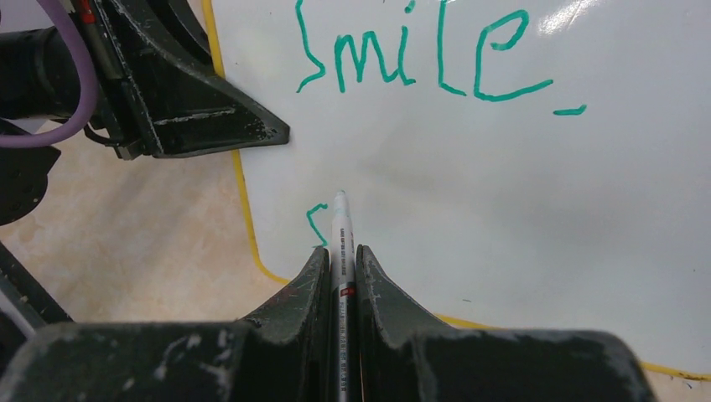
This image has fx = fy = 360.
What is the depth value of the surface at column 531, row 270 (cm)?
roughly 23.3 cm
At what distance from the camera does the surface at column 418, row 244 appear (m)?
roughly 0.250 m
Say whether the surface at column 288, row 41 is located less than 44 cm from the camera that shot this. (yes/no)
yes
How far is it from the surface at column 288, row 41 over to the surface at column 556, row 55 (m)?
roughly 0.135 m
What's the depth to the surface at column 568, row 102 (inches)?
roughly 6.8 in
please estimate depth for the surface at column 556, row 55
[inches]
roughly 6.5 in
